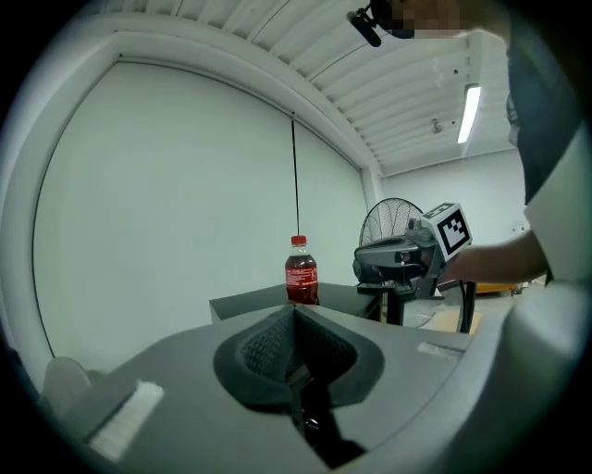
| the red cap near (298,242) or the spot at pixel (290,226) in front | the red cap near (298,242) |
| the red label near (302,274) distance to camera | 23.7cm |
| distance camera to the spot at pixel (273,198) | 99.0cm |
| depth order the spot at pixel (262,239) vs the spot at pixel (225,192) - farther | the spot at pixel (262,239) |
